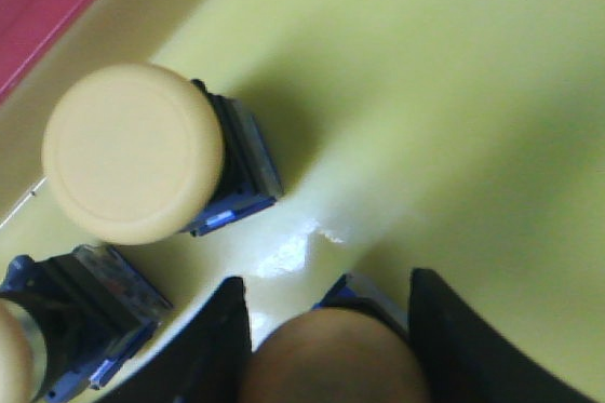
To drag the yellow button @ (x=135, y=149) away from the centre of the photo, which way should it be pulled, left or right?
=> left
Which way should I slide the picture under the crop box to centre the yellow button @ (x=135, y=149), right or left?
=> right
